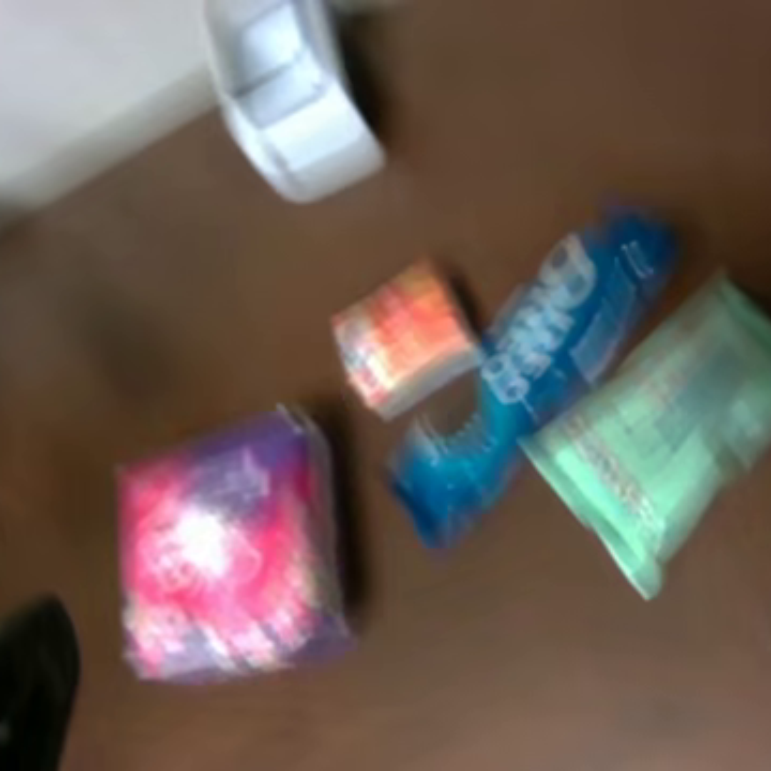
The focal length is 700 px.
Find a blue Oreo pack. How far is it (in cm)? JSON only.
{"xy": [568, 320], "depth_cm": 34.5}
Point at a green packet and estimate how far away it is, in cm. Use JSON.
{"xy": [716, 386], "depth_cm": 29.7}
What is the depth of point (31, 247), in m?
0.72
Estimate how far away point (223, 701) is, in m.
0.41
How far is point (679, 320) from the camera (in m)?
0.35
